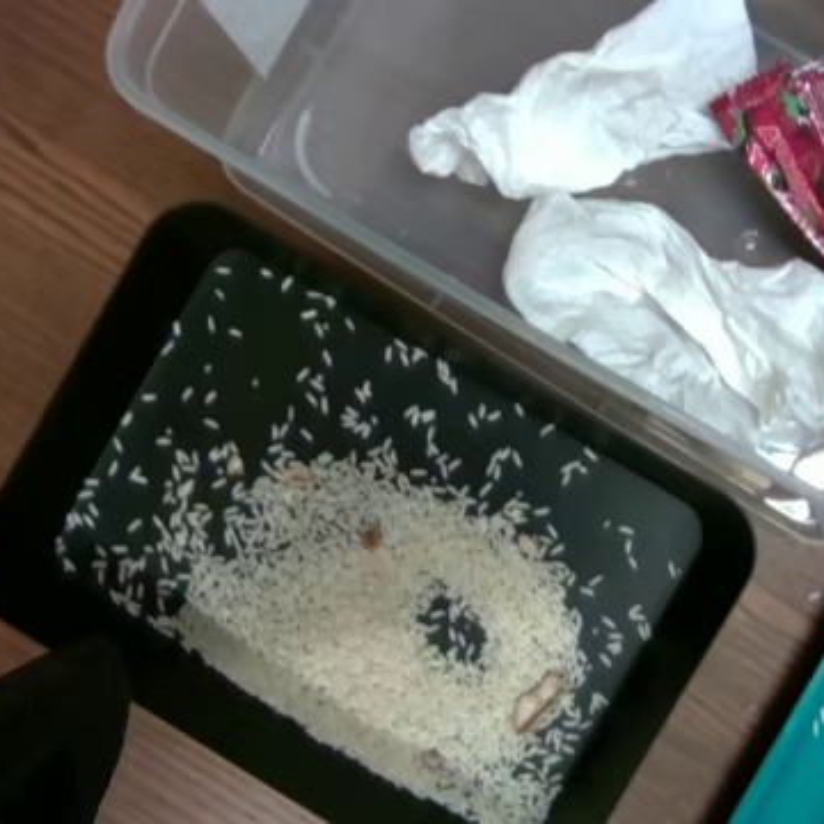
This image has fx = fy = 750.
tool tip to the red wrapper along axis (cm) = 23
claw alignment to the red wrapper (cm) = 12 right, then 5 up
